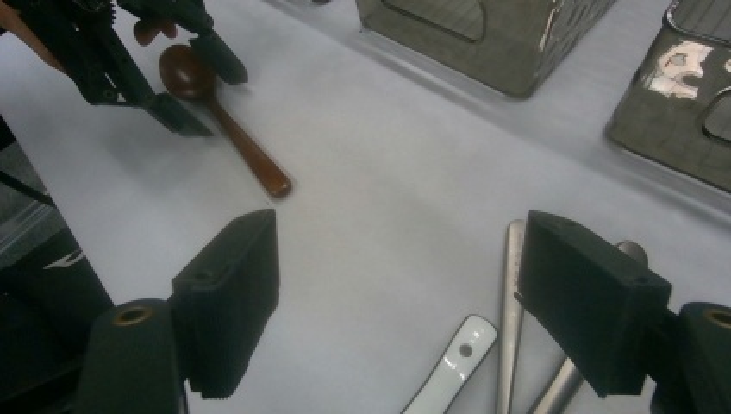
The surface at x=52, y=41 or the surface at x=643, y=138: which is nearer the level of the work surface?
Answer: surface at x=643, y=138
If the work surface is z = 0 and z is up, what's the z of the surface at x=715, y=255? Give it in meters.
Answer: 0.000
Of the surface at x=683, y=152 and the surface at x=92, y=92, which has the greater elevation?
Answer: surface at x=92, y=92
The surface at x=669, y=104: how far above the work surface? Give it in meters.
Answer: 0.042
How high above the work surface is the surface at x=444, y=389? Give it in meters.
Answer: 0.000
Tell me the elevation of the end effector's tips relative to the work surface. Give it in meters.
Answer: 0.097
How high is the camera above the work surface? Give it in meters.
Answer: 0.200
